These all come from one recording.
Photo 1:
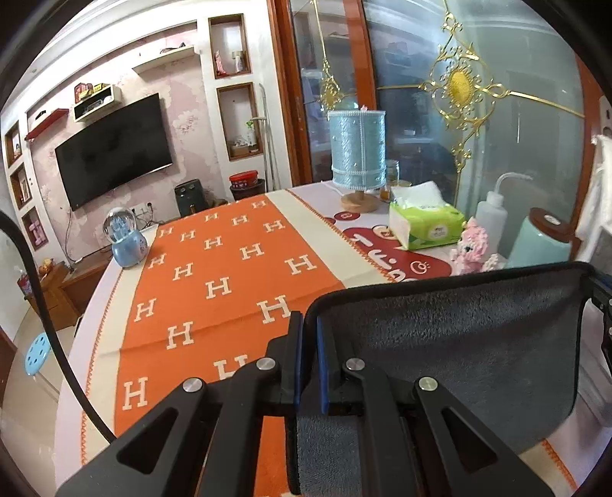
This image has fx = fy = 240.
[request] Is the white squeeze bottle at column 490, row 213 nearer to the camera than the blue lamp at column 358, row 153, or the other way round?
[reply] the white squeeze bottle
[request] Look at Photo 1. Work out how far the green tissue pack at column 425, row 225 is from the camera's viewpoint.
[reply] approximately 38.5 cm
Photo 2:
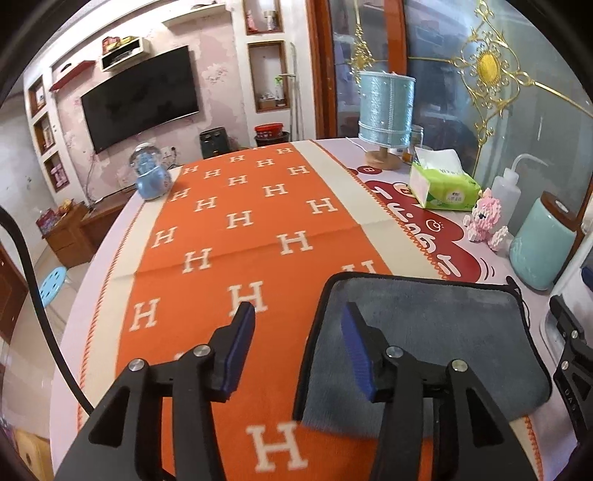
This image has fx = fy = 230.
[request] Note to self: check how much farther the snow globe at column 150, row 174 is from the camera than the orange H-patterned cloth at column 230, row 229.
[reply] approximately 10.2 cm
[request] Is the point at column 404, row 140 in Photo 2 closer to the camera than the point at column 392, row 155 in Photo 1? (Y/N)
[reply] Y
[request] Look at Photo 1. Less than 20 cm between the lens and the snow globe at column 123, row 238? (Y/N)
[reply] N
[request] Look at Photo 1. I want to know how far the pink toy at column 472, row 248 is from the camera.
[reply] approximately 30.9 cm
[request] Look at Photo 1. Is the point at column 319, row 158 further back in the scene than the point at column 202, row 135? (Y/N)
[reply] N
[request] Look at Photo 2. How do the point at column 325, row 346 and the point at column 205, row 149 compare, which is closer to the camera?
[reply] the point at column 325, row 346
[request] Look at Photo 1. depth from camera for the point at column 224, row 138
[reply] approximately 158.9 cm
